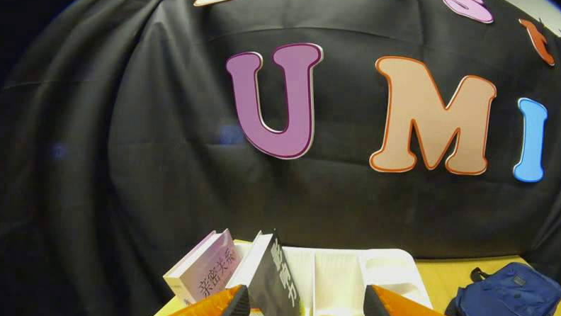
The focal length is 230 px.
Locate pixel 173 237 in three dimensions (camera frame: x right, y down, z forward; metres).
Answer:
(-0.338, 0.256, 0.600)

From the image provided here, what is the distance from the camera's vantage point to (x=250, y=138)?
56.2 centimetres

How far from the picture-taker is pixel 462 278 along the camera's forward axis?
0.394 metres

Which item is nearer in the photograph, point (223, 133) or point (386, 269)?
point (386, 269)

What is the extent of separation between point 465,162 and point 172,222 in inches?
32.18

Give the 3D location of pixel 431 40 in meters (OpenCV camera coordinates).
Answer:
(0.329, -0.336, 0.379)

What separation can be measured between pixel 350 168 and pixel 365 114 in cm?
14.7

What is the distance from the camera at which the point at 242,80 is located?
1.731 feet

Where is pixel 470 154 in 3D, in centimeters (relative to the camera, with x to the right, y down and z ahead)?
(44.9, -3.2, 40.4)

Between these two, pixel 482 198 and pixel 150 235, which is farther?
pixel 150 235

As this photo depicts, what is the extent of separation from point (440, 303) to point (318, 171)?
489 mm

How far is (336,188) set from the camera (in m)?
0.535

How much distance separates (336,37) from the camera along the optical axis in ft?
1.431

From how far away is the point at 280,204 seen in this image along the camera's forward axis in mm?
589

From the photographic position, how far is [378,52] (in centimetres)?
42.2

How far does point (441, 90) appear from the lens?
1.304ft

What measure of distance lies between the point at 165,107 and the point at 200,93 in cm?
10.8

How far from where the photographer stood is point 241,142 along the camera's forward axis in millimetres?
572

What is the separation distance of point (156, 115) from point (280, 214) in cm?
46.8

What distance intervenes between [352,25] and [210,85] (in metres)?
0.381
